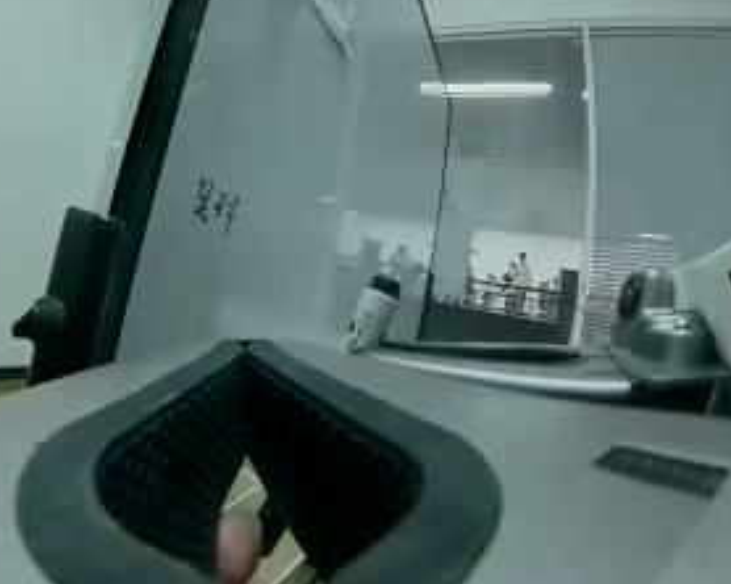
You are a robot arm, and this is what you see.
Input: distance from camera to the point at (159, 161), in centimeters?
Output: The point at (159, 161) is at a depth of 18.0 centimeters.
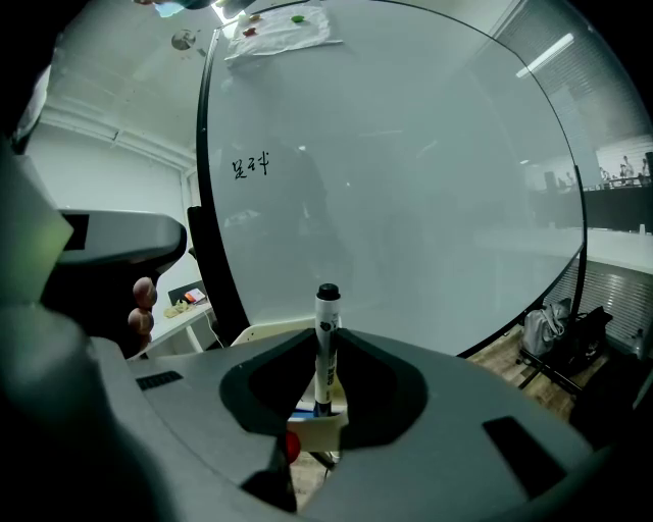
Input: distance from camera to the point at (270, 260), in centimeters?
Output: The point at (270, 260) is at a depth of 16.7 centimeters.
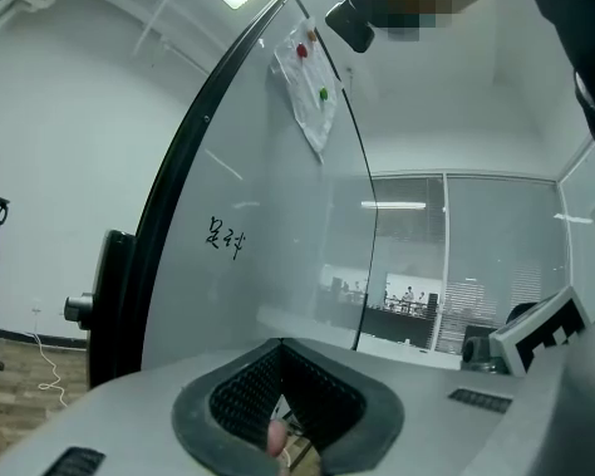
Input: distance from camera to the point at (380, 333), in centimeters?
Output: The point at (380, 333) is at a depth of 153.8 centimeters.
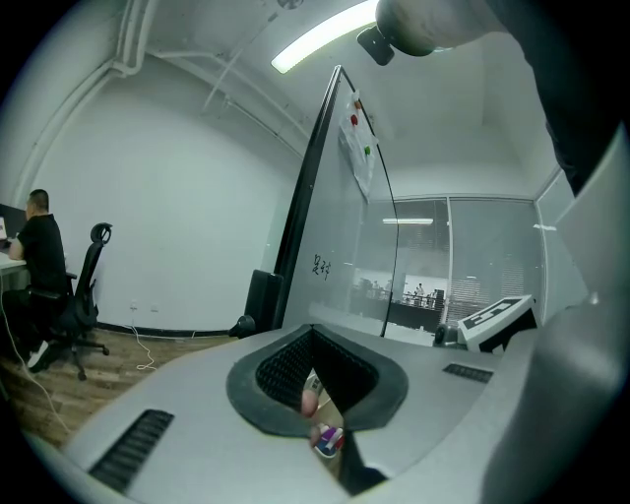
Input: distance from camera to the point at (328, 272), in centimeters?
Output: The point at (328, 272) is at a depth of 22.6 centimeters.
